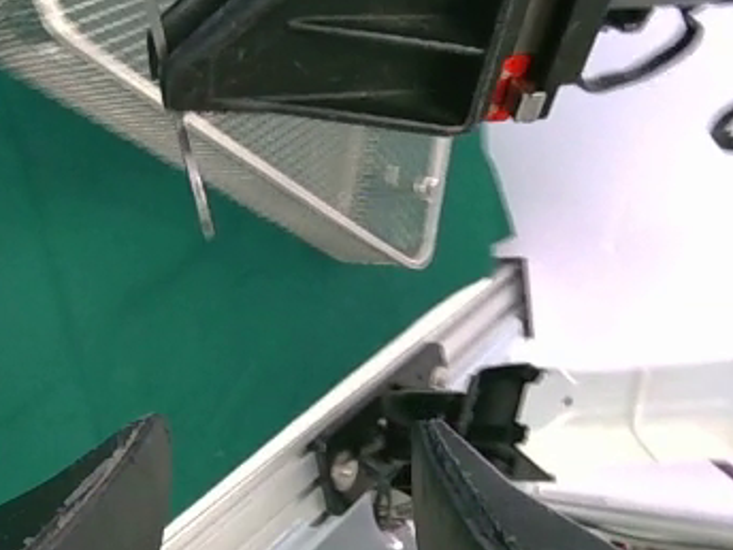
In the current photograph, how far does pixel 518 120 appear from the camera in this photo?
0.22 meters

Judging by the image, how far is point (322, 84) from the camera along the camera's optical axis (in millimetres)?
219

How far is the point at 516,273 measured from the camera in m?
0.93

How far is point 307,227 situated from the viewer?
0.55 m

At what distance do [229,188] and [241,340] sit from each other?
99 mm

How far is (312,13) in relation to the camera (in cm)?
20.6

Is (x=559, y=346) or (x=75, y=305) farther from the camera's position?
(x=559, y=346)

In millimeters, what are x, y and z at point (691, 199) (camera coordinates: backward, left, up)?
(-822, -309, 71)

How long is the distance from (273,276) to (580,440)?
0.760 feet

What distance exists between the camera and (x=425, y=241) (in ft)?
1.99

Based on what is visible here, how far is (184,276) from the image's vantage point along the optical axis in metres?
0.49

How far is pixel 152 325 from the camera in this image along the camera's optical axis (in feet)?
1.55

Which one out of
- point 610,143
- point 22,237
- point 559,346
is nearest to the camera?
point 22,237

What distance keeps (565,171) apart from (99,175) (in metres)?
0.56

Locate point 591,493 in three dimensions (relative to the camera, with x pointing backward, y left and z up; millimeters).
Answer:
(-897, -241, -235)

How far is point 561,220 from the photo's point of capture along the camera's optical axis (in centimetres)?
89.5

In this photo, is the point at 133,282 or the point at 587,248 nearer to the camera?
the point at 133,282

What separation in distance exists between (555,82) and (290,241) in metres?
0.38

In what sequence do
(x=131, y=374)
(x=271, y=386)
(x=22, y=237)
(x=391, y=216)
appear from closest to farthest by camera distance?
1. (x=22, y=237)
2. (x=131, y=374)
3. (x=271, y=386)
4. (x=391, y=216)

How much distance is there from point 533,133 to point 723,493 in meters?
0.41

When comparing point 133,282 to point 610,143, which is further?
point 610,143

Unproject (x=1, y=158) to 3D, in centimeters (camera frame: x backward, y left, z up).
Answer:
(-39.4, 17.4, 5.5)

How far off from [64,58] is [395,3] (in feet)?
0.70
